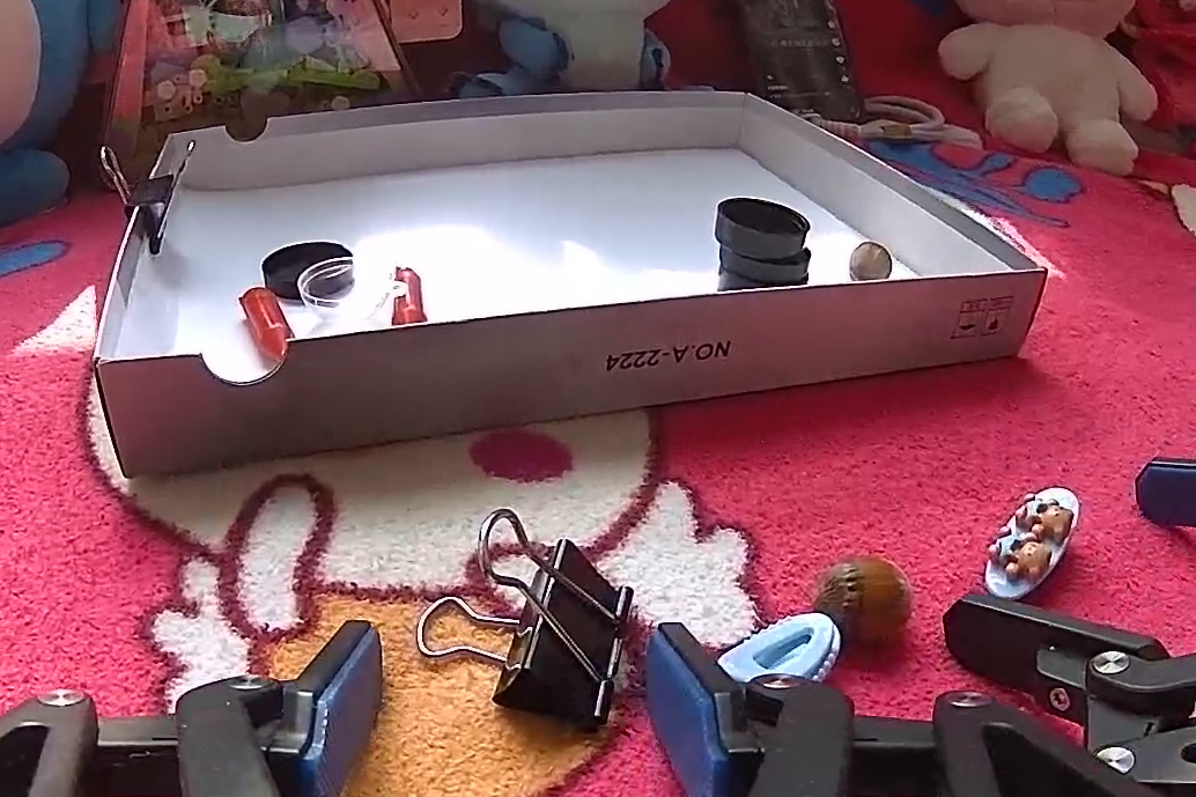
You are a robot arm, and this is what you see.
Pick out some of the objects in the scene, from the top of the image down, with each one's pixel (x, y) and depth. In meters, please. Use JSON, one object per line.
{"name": "black binder clip", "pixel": [149, 204], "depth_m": 0.281}
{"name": "black round cap", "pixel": [761, 229], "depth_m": 0.302}
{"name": "cardboard box", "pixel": [562, 248], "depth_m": 0.327}
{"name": "brown round bead", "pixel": [870, 260], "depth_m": 0.303}
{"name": "black round cap", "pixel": [282, 268], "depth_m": 0.291}
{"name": "black round cap", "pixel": [792, 270], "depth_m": 0.285}
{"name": "red plastic piece", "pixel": [408, 308], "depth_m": 0.261}
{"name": "red plastic piece", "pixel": [268, 326], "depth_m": 0.252}
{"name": "brown round bead", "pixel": [870, 598], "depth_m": 0.168}
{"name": "black binder clip", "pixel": [562, 662], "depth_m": 0.155}

